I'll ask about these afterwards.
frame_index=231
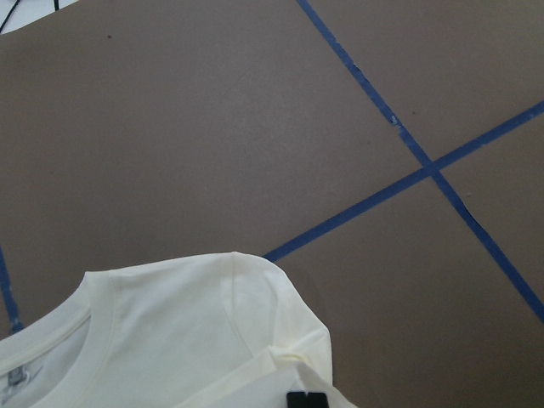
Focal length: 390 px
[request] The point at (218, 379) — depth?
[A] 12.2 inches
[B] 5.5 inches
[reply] A
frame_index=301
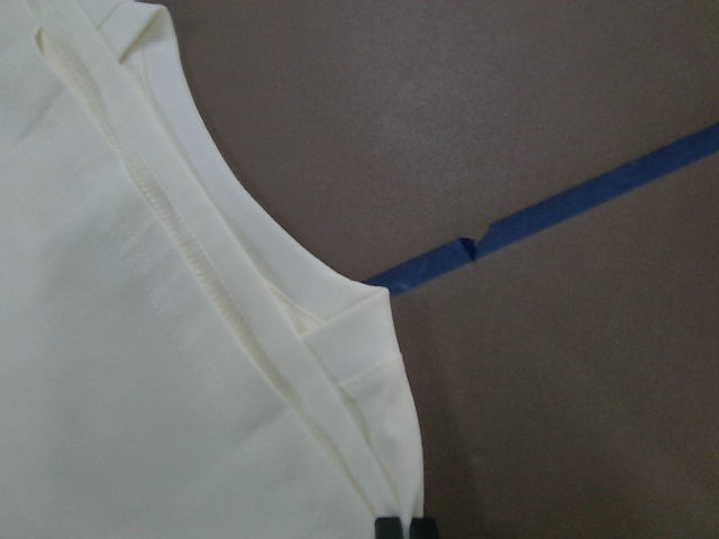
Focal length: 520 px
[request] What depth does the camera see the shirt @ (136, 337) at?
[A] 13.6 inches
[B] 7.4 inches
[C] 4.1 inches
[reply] B
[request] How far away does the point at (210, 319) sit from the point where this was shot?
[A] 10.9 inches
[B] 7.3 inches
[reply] B
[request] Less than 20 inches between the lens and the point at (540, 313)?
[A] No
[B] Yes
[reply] B
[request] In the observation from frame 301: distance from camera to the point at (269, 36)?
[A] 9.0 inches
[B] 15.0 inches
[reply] A
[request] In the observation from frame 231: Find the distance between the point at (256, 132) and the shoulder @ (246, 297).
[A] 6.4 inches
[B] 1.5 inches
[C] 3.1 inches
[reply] A
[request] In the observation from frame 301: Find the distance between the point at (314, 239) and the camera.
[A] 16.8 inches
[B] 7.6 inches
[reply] B
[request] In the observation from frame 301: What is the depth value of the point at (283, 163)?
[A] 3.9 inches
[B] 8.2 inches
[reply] B
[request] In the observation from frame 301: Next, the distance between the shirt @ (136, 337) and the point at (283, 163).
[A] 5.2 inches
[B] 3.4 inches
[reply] B
